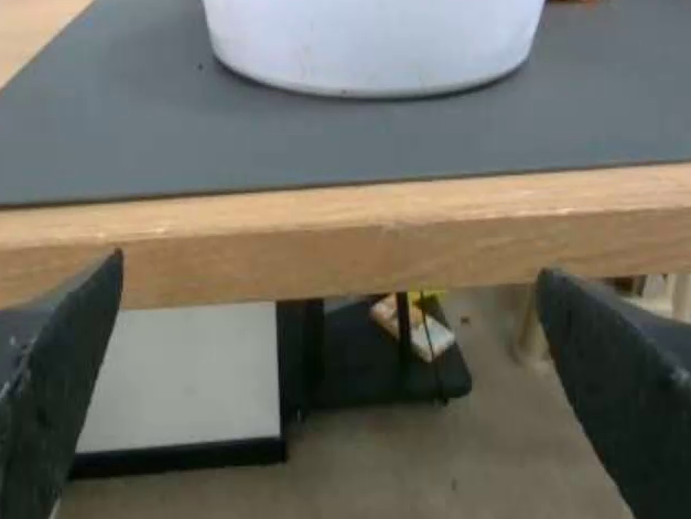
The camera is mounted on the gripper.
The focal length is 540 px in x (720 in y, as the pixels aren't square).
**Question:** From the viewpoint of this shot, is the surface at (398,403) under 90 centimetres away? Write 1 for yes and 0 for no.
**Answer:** 0

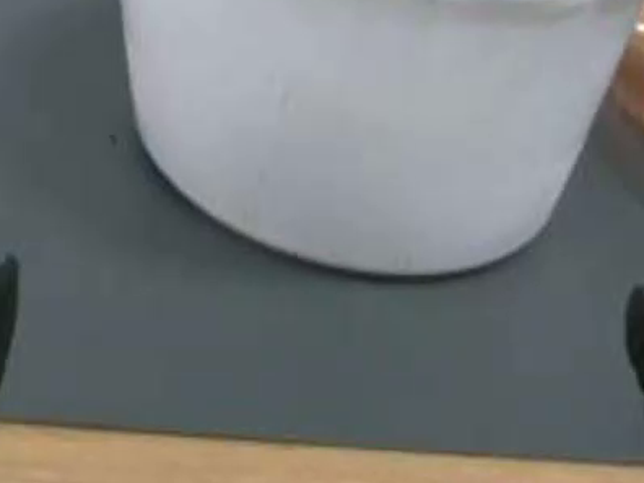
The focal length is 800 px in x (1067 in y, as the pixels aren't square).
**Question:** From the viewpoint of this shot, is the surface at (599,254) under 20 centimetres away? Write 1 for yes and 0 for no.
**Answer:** 0

